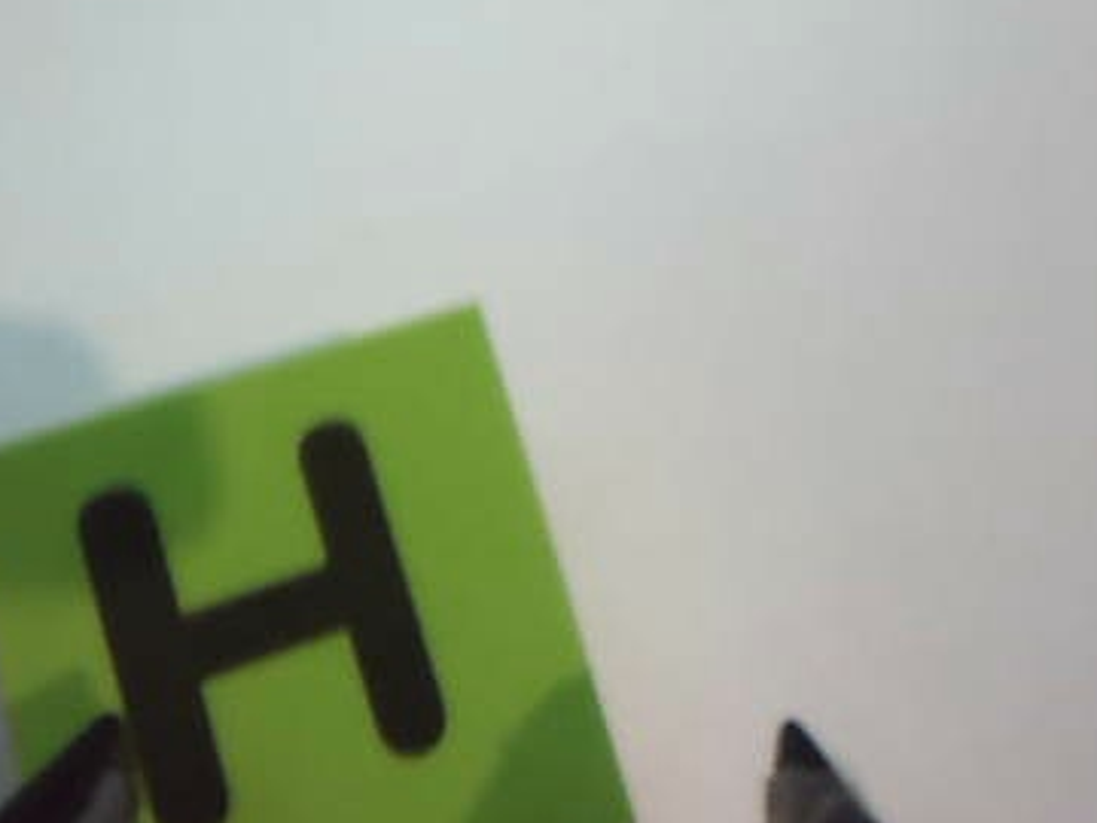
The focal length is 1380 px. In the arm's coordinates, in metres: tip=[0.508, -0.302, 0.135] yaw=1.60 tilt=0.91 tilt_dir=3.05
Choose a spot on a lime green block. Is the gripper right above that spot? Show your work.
Lime green block: at (287, 598)
Spot straight below the gripper: (421, 777)
Gap right in the image ~ -0.013 m
Gap up in the image ~ 0.014 m
Image right, in the arm's axes = (cos(yaw), sin(yaw)) = (cos(1.60), sin(1.60)) = (-0.029, 1.000)
Image up, in the arm's axes = (-sin(yaw), cos(yaw)) = (-1.000, -0.029)
Move = gap right * image right + gap up * image up = -0.013 * (-0.029, 1.000) + 0.014 * (-1.000, -0.029) = (-0.014, -0.013) m
New position = tip + move = (0.508, -0.302) + (-0.014, -0.013) = (0.494, -0.315) m
Distance to move = sqrt((-0.014)**2 + (-0.013)**2) = 0.019 m
Lined up (within 0.02 m)? 0.019 < 0.02, so yes
